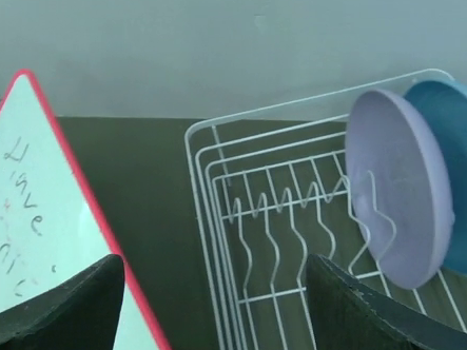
Seen from the wrist camera, is moving the whiteboard located at 24,227 toward the lilac plate located at 391,146 a move to the right or to the left? right
Is the rack located at 270,181 right or left of the gripper's fingertips from this viewpoint? right
Which vertical direction in the frame gets the whiteboard located at 24,227 over to the lilac plate located at 391,146? up
